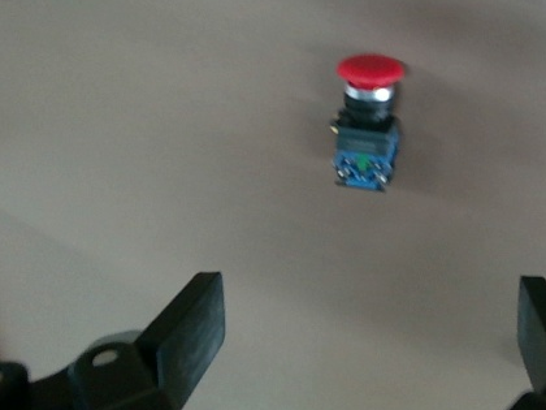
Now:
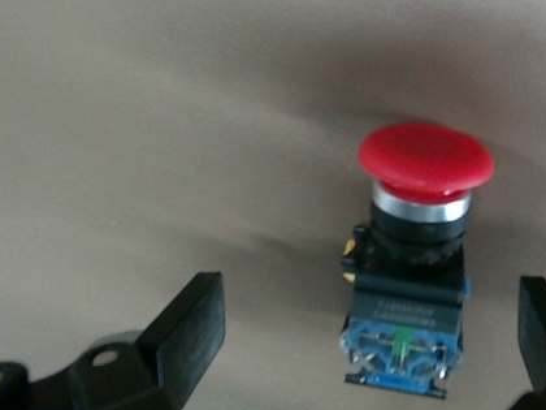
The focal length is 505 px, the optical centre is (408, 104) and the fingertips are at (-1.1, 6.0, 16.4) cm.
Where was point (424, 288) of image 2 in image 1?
[370, 133]
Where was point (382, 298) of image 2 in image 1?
[351, 139]
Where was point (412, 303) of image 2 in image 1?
[365, 141]
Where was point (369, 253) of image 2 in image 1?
[344, 118]
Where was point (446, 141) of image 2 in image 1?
[382, 61]
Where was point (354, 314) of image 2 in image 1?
[337, 147]
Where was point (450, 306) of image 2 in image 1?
[383, 142]
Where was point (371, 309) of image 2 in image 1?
[345, 145]
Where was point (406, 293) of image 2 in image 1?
[362, 136]
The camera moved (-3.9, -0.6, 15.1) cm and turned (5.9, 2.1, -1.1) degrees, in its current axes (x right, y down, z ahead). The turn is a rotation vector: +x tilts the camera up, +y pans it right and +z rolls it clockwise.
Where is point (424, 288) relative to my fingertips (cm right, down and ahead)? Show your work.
Match in image 1: (370, 133)
Lens distortion: small
With the camera's turn undone = (370, 133) rotated by (-5.9, -2.1, 1.1) degrees = (350, 185)
Shift in y = 185 - 288 = -103 px
Pixels from centre = 185 - 104 = 81 px
Depth = (focal length * move down - pixels from centre * move ahead) / shift = (505 * (-0.6) - 81 * 15.1) / (-103) = (-303 - 1223.1) / (-103) = -1526.1 / (-103) = 14.8 cm
Right of the camera = (x - centre x) * depth / focal length = (424 - 408) * 14.8 / 505 = 0.5 cm
Down from the camera = (y - centre y) * depth / focal length = (288 - 104) * 14.8 / 505 = 5.4 cm
From the fingertips = (right, down, depth) - fingertips = (0.5, 5.4, 14.8) - (-1.1, 6.0, 16.4) = (1.6, -0.6, -1.6) cm
Is that point where the fingertips would close? yes
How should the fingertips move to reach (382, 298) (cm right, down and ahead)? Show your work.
Match in image 1: (351, 139)
Lens distortion: small
With the camera's turn undone = (351, 139) rotated by (-5.9, -2.1, 1.1) degrees = (330, 191)
Shift in y = 191 - 298 = -107 px
Pixels from centre = 191 - 104 = 87 px
Depth = (focal length * move down - pixels from centre * move ahead) / shift = (505 * (-0.6) - 87 * 15.1) / (-107) = (-303 - 1313.7) / (-107) = -1616.7 / (-107) = 15.1 cm
Right of the camera = (x - centre x) * depth / focal length = (382 - 408) * 15.1 / 505 = -0.8 cm
Down from the camera = (y - centre y) * depth / focal length = (298 - 104) * 15.1 / 505 = 5.8 cm
From the fingertips = (right, down, depth) - fingertips = (-0.8, 5.8, 15.1) - (-1.1, 6.0, 16.4) = (0.3, -0.2, -1.3) cm
Is that point where the fingertips would close? yes
